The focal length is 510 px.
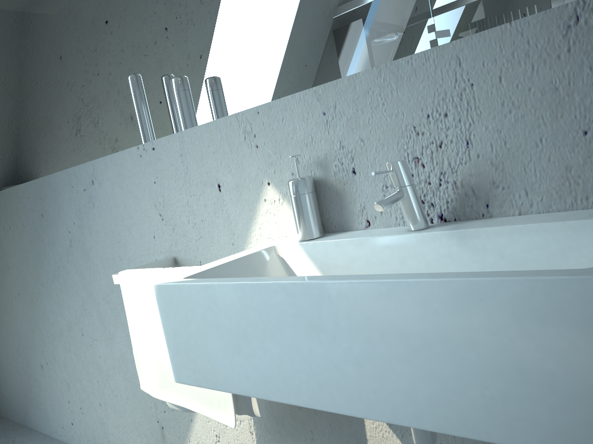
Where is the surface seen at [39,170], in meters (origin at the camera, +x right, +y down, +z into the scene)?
(-1.16, -0.23, 2.31)

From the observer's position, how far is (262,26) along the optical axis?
135cm

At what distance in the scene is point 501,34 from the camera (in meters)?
0.88

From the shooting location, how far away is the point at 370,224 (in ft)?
3.70

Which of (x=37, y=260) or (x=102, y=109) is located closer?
(x=102, y=109)

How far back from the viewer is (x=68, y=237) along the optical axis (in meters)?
2.02

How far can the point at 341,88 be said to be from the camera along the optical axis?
1.10 metres

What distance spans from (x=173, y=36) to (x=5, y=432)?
92.5 inches

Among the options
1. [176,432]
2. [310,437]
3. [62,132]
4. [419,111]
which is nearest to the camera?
[419,111]

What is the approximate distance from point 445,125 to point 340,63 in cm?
37

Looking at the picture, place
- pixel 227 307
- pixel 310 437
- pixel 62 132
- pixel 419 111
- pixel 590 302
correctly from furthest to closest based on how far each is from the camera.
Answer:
pixel 62 132 > pixel 310 437 > pixel 419 111 > pixel 227 307 > pixel 590 302

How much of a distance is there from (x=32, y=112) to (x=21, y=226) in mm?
502

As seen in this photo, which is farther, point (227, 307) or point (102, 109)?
point (102, 109)

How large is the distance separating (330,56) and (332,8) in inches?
4.3

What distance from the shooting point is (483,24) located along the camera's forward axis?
101 centimetres

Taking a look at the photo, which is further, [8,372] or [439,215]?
[8,372]

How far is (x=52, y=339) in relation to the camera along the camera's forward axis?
2.31m

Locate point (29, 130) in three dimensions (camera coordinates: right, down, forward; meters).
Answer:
(-1.19, -0.41, 2.29)

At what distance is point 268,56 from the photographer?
4.47ft

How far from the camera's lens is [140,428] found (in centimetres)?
197

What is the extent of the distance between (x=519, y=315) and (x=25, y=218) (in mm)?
2195

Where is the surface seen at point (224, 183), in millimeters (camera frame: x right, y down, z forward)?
(-196, -104, 1393)

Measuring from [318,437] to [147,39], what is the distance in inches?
51.7
